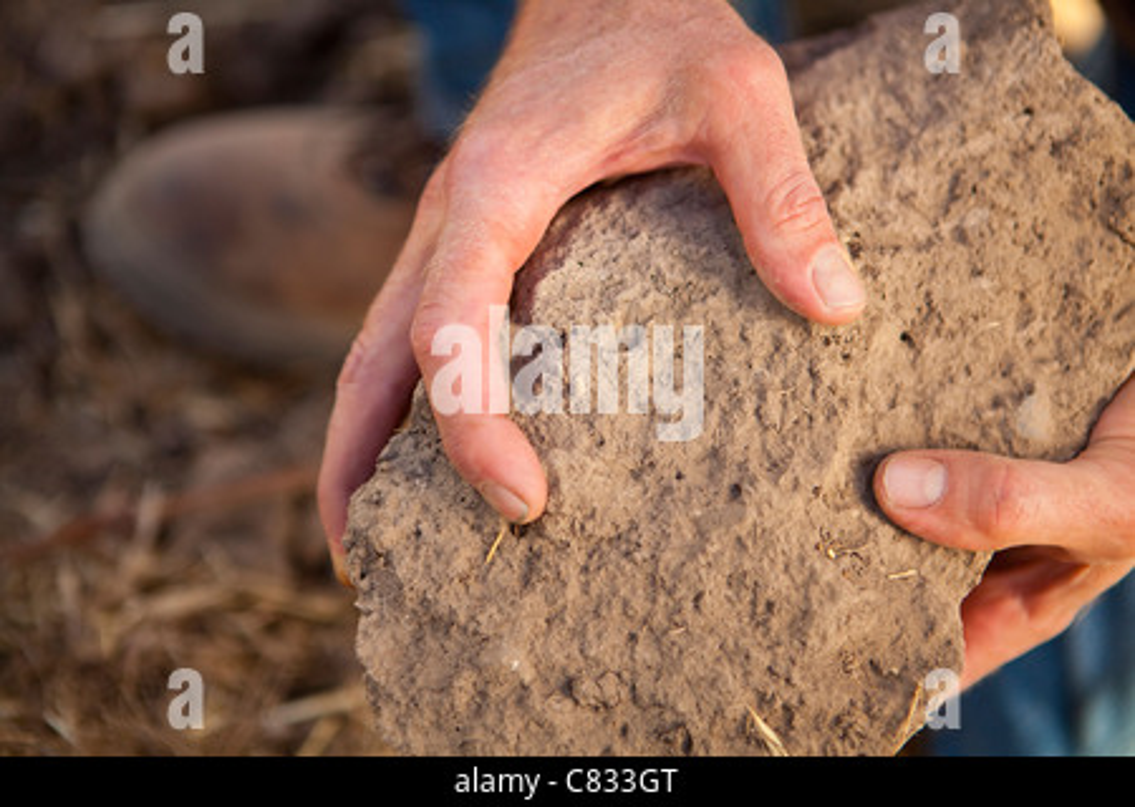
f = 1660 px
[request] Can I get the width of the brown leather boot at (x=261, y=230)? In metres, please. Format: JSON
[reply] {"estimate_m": 0.118}
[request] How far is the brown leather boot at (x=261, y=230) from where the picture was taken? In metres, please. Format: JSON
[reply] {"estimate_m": 0.755}
